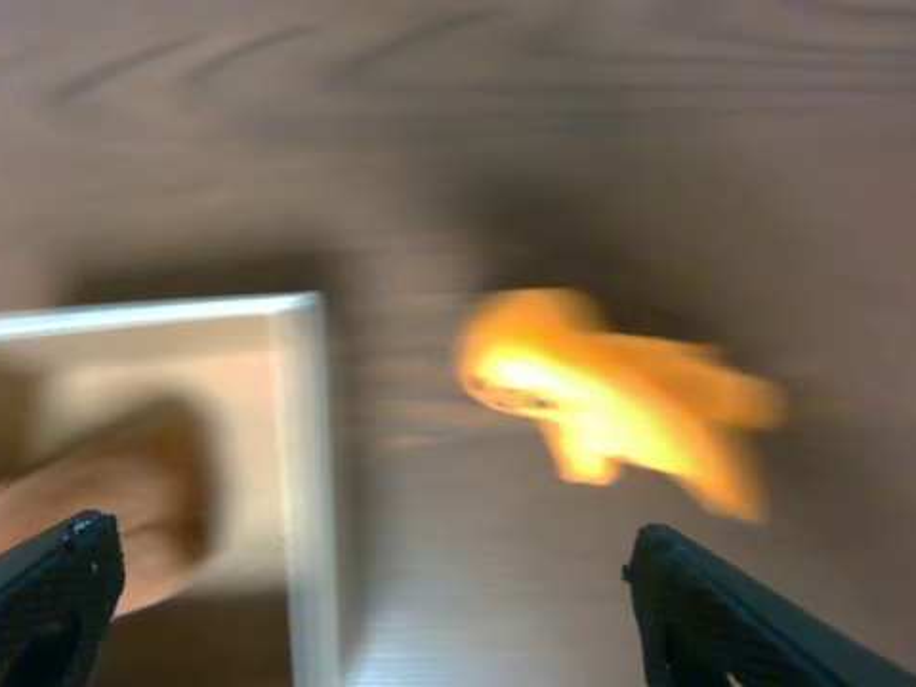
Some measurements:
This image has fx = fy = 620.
Q1. Which border of the image, right or left, is farther from the brown toy located at (x=157, y=495)?
A1. Right

Q2. A curtain drawn across the picture starting from the left side would cover which first, the brown toy located at (x=157, y=495) or the yellow-orange toy located at (x=603, y=399)?
A2. The brown toy

Q3. If I slice the image with a vertical cut through the gripper, which piece, right or left, would not contain the yellow-orange toy located at (x=603, y=399)?
A3. Left

